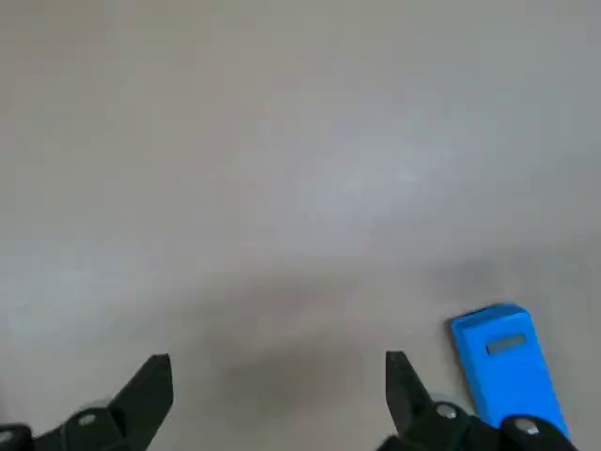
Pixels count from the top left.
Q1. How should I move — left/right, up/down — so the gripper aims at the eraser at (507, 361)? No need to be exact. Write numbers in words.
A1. Right sixteen centimetres, down six centimetres.

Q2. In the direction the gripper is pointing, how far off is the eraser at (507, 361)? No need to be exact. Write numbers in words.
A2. Eleven centimetres.

